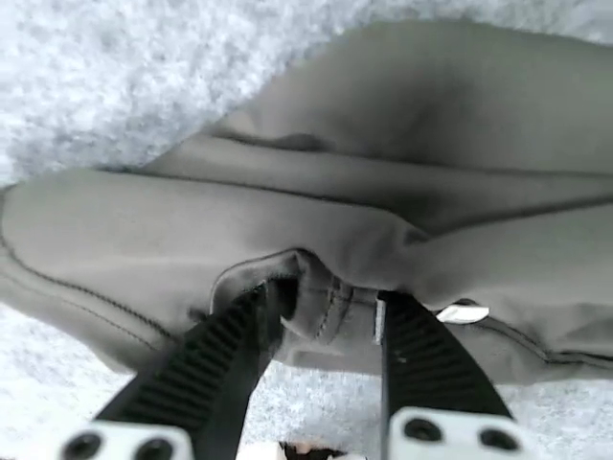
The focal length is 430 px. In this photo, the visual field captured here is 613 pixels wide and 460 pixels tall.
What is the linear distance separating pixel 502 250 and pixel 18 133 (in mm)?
156

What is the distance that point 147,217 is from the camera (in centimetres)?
14.2

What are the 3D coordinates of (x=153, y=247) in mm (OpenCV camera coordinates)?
(-47, 7, 145)

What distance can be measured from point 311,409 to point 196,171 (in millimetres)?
156

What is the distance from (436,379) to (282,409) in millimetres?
156

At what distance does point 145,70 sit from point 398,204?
88 millimetres

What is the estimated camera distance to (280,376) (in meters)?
0.215

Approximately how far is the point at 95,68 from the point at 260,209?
6.2 centimetres

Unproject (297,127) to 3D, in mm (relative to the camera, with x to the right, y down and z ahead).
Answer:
(1, -30, 135)

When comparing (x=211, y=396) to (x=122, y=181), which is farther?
(x=122, y=181)

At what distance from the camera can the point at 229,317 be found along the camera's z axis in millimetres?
126

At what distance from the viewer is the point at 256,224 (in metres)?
0.146

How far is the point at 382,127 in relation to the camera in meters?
0.135

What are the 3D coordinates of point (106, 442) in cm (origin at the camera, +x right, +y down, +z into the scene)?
(-3.5, 4.0, 8.1)

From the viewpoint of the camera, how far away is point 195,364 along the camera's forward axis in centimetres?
10.7

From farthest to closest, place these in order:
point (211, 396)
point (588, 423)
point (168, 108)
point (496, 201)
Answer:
point (588, 423) → point (496, 201) → point (168, 108) → point (211, 396)

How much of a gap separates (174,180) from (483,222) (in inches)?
4.13

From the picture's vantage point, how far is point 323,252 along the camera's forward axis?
0.500 ft

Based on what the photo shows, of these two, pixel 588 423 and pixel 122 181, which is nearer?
pixel 122 181

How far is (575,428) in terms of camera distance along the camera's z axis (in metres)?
0.249

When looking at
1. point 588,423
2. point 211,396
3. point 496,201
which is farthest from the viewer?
point 588,423

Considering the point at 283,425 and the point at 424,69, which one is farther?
the point at 283,425

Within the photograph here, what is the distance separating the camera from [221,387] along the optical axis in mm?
102
